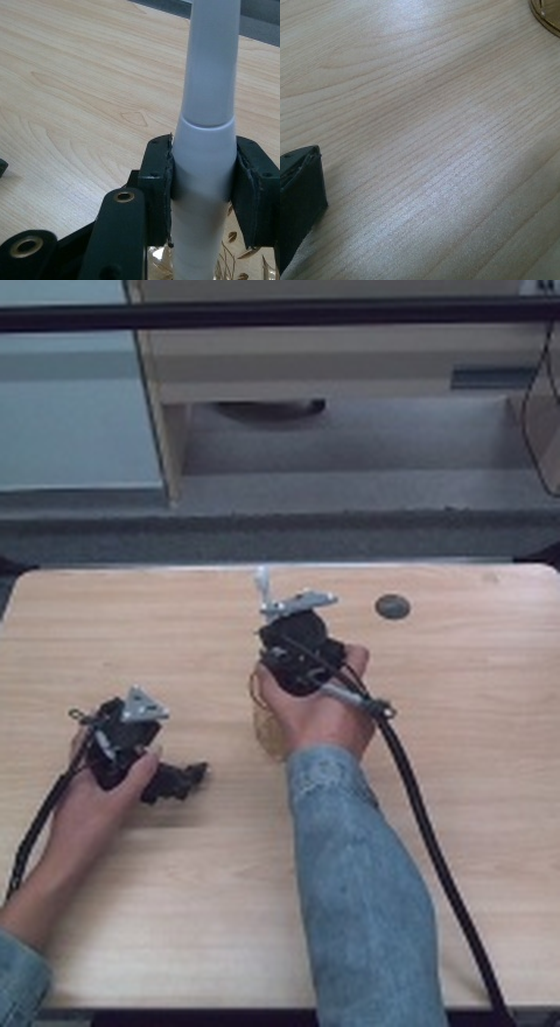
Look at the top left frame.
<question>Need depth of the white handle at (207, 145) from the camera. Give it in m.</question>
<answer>0.080m</answer>
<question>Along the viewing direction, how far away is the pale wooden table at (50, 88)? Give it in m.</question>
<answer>0.296m</answer>
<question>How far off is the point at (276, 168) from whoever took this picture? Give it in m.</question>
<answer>0.072m</answer>
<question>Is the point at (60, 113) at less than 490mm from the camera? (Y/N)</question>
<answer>Y</answer>
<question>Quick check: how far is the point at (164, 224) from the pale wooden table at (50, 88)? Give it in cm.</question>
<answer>25.6cm</answer>
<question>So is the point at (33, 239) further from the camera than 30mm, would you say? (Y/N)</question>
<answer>Y</answer>
